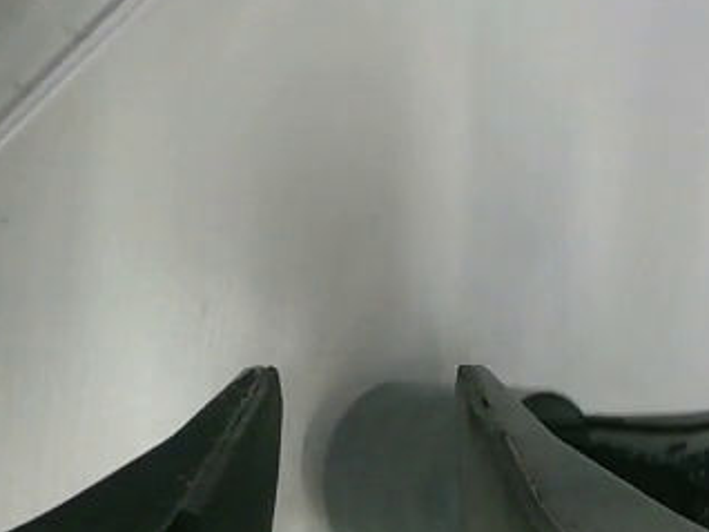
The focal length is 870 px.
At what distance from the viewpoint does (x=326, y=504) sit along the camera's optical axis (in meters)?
0.389

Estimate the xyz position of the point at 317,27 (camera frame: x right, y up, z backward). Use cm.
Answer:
(-1.7, 10.7, -39.2)

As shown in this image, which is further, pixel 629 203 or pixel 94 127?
pixel 629 203

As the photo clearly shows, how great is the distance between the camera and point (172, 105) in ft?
1.169

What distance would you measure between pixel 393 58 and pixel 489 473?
0.332 metres

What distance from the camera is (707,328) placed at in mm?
532

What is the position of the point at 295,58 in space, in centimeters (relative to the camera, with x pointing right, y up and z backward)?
(-2.6, 9.1, -38.6)

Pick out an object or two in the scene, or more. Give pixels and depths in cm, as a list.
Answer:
- mug (393, 459): 35.5 cm

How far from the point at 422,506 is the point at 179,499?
25.7cm

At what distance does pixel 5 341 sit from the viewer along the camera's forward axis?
322 millimetres

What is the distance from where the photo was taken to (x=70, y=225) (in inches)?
13.18

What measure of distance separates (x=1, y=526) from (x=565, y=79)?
0.349 m

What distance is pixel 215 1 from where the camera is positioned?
36.6 centimetres

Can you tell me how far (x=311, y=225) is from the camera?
389 mm

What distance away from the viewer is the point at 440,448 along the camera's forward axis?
340 mm

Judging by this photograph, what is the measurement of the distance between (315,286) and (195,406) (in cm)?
7.5

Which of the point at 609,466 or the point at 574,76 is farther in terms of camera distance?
the point at 574,76

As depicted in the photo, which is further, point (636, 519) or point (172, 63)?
point (172, 63)
